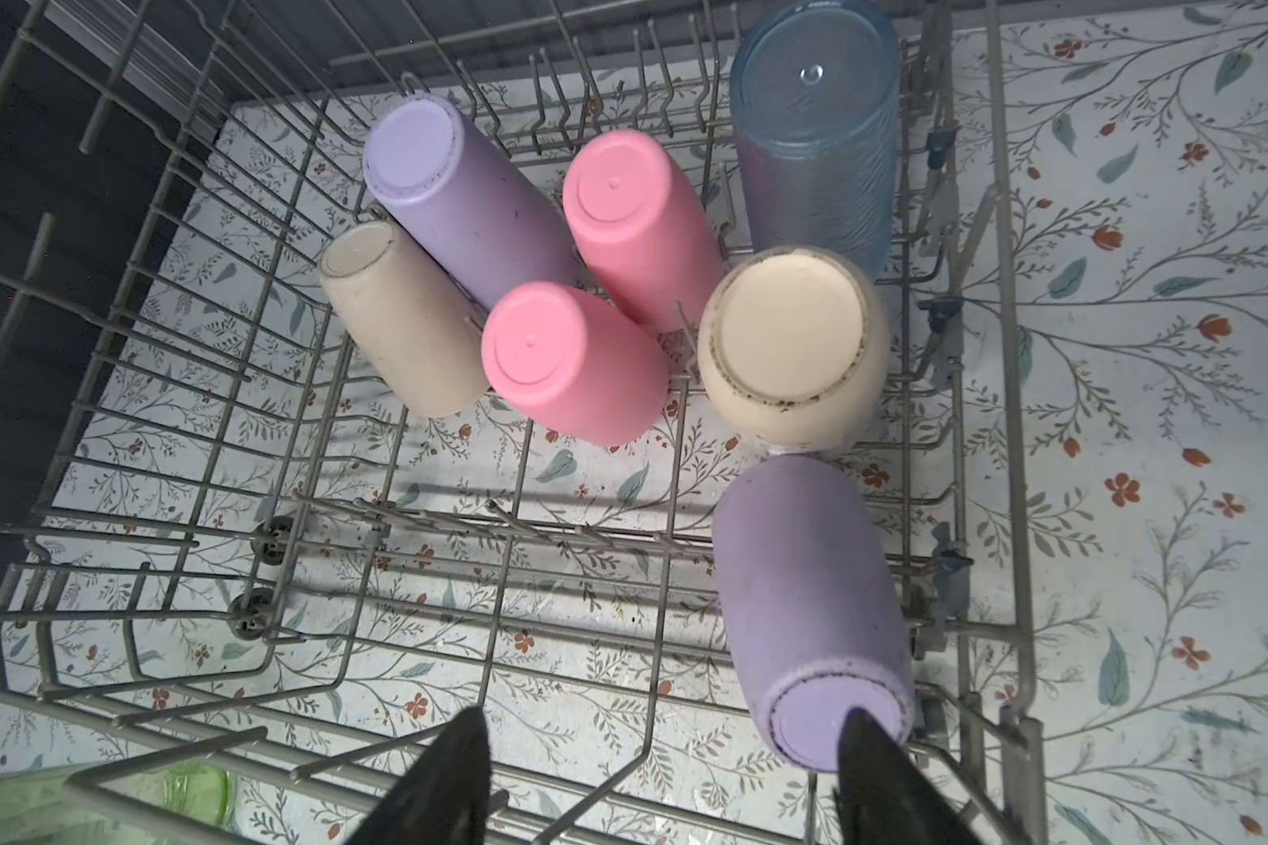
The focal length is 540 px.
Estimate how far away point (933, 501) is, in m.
0.294
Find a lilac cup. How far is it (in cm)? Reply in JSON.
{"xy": [807, 595], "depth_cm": 19.1}
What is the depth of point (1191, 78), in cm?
35.3
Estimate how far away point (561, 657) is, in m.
0.359
